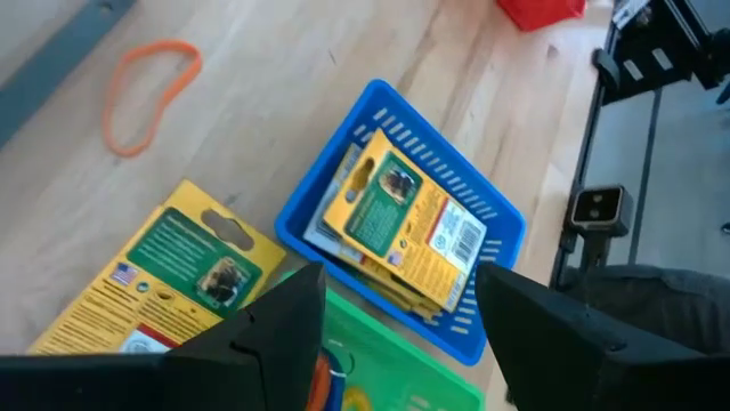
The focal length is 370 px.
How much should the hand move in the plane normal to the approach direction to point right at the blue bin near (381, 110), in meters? 0.002 m to the left and 0.035 m up
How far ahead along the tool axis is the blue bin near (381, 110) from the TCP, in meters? 0.142 m
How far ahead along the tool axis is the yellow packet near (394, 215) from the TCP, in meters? 0.124 m
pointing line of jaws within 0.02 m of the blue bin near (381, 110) nope
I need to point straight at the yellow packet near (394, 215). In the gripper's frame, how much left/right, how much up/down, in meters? 0.006 m to the right and 0.028 m down
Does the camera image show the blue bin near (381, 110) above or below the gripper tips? above
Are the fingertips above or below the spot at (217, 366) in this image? above
